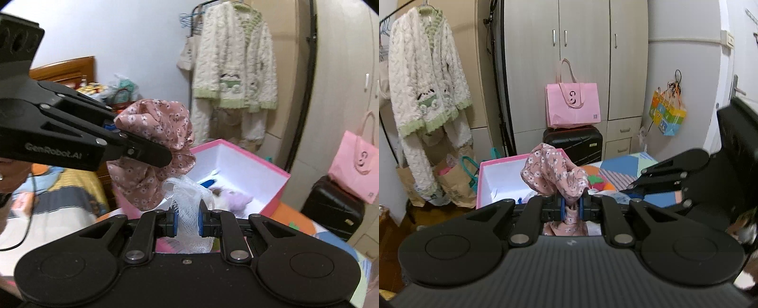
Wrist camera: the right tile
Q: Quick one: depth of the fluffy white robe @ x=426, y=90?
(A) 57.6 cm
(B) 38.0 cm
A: A
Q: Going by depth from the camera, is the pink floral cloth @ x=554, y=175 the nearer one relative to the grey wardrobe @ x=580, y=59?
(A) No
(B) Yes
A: B
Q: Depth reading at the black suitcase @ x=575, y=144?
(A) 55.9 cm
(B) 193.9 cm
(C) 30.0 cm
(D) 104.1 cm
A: D
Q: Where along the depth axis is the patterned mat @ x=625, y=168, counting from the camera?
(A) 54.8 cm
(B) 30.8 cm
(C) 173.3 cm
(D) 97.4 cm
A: A
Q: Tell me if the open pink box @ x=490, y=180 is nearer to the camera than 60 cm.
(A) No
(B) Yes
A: B
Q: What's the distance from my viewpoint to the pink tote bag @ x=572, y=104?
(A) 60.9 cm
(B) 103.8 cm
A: B
